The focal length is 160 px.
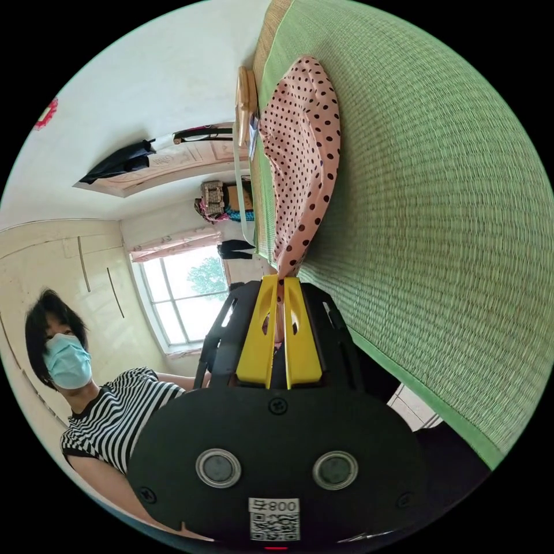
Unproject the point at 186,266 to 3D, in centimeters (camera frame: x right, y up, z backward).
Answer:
(-180.9, 29.9, -282.6)

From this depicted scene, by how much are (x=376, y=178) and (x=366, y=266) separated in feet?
0.261

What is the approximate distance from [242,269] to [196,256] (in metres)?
0.914

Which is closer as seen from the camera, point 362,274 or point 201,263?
point 362,274

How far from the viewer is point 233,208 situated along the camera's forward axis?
203.6 centimetres

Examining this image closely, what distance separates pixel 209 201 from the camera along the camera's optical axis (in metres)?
1.845

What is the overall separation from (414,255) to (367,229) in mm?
53

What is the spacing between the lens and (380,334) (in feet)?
0.412

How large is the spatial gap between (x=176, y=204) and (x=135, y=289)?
77.37 inches

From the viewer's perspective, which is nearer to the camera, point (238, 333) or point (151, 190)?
point (238, 333)

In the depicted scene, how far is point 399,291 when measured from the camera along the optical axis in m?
0.104

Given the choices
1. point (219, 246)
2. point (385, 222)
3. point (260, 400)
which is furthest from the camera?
point (219, 246)

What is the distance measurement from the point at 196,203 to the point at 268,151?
231.6cm

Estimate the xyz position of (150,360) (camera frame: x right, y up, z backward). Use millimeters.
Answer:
(-2861, -1725, -2660)

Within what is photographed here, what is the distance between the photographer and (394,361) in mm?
108

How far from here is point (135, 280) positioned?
2.535m

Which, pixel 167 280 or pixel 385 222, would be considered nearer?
pixel 385 222

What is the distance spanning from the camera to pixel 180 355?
318.5cm

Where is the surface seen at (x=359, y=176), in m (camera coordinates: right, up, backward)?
(0.076, 0.100, -0.125)

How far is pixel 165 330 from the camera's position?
10.672 ft

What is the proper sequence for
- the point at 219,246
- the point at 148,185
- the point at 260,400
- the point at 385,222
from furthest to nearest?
the point at 219,246 → the point at 148,185 → the point at 385,222 → the point at 260,400

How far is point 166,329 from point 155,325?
0.297m

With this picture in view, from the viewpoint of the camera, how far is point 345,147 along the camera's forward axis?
0.130 metres
